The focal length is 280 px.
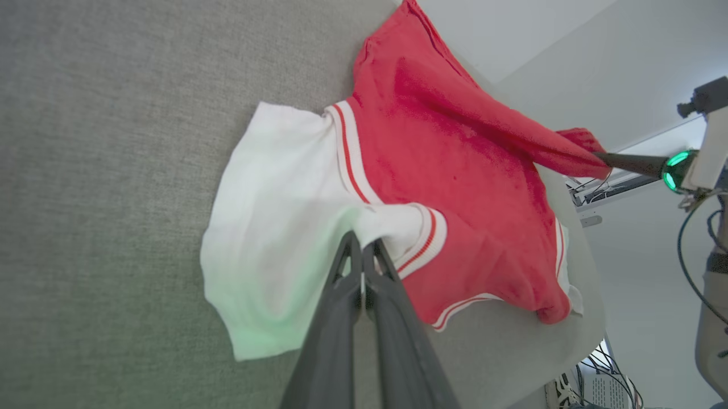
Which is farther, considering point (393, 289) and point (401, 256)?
point (401, 256)

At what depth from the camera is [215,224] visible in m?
0.124

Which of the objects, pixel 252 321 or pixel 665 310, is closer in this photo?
pixel 252 321

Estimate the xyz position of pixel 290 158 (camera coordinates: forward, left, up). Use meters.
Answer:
(0.147, 0.037, 0.019)

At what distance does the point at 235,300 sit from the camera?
0.119 m

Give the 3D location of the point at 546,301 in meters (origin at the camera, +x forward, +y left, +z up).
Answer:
(0.256, -0.171, -0.099)

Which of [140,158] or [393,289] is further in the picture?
[140,158]

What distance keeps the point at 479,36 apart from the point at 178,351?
74.3 cm

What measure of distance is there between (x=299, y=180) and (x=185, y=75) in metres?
0.077

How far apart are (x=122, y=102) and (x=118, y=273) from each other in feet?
0.238

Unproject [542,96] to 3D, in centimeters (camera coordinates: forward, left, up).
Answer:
(79.0, -51.3, 28.3)

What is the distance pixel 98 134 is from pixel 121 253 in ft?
0.163

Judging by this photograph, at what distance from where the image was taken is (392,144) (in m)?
0.201

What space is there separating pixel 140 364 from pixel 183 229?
53 mm

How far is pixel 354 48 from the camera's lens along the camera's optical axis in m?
0.228

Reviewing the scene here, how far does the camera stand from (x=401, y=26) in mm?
288

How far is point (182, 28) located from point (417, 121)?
0.169 meters

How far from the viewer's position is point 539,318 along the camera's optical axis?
0.295 meters

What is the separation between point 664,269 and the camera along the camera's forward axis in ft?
3.337

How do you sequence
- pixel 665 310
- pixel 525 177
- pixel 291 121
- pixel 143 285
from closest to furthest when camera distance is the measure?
pixel 143 285, pixel 291 121, pixel 525 177, pixel 665 310

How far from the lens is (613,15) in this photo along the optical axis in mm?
570

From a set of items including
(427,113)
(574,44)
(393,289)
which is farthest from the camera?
(574,44)

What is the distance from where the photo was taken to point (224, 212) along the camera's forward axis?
12.6 centimetres
